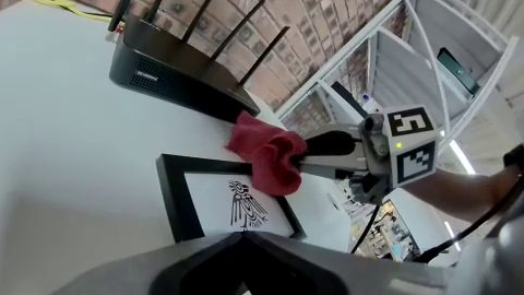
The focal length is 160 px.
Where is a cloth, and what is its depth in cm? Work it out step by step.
Location: (265, 151)
Endpoints: (228, 142), (300, 171)
Size in pixels = sqrt((300 - 228)^2 + (171 - 142)^2) = 78 px
Physical size: about 10.7 cm
Distance = focal length * physical size / size in pixels = 160 * 10.7 / 78 = 21.9 cm
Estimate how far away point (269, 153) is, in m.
0.21
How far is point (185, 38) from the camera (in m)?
0.29
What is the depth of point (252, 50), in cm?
51.1
